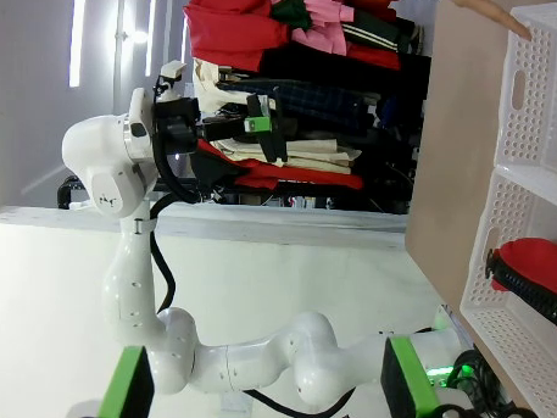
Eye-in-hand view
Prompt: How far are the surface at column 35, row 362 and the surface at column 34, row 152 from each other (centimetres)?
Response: approx. 126.1 centimetres

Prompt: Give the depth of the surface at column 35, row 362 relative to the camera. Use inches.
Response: approx. 81.6 inches

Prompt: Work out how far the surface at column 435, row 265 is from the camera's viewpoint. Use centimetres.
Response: approx. 83.4 centimetres

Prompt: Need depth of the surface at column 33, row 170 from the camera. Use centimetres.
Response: approx. 244.6 centimetres

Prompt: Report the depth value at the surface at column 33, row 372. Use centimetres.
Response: approx. 209.3 centimetres

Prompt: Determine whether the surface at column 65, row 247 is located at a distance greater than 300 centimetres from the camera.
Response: no

